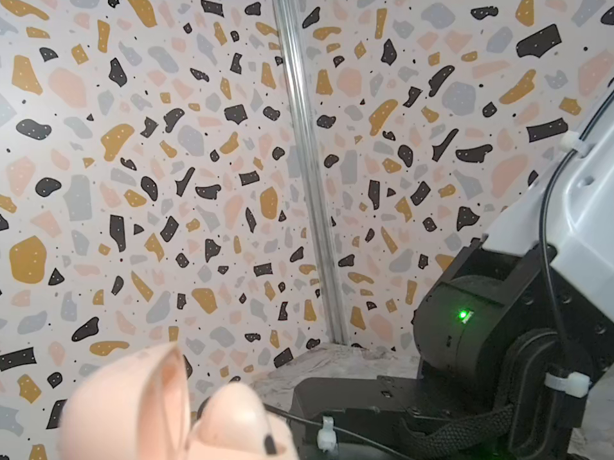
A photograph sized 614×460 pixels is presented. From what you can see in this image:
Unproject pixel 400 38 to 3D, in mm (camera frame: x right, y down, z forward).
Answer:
(163, -325, 881)

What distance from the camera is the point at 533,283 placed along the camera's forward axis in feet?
0.70

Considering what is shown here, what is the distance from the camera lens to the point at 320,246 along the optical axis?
1.05m

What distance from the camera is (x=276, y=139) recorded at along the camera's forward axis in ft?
3.20

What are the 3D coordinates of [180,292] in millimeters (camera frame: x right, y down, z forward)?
(-239, 111, 773)

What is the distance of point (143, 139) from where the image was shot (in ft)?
2.43

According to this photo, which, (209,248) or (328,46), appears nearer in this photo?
(209,248)

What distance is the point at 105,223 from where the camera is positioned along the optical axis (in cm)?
67.7

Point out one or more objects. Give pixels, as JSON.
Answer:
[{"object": "seated earbud", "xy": [229, 417]}]

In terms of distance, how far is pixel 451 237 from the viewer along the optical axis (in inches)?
34.64

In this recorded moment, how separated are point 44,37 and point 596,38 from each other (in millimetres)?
800

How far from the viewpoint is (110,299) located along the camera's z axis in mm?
675

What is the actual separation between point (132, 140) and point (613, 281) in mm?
689

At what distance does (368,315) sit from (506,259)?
31.49 inches

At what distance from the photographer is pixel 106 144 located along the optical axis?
68.9cm

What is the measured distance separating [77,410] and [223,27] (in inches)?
36.20

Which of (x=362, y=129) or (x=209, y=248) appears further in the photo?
(x=362, y=129)

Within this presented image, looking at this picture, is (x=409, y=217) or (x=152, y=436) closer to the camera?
(x=152, y=436)
